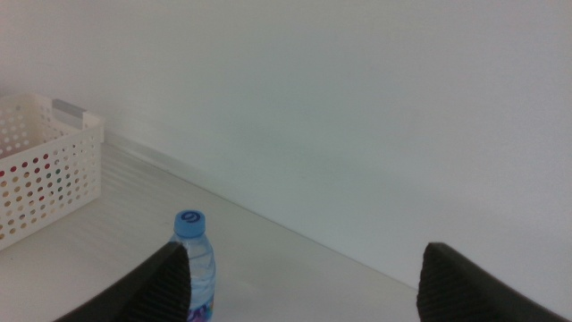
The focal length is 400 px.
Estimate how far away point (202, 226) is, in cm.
42.6
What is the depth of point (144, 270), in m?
0.094
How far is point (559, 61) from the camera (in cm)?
41.5
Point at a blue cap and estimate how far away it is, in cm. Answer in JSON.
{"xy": [189, 219], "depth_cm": 42.8}
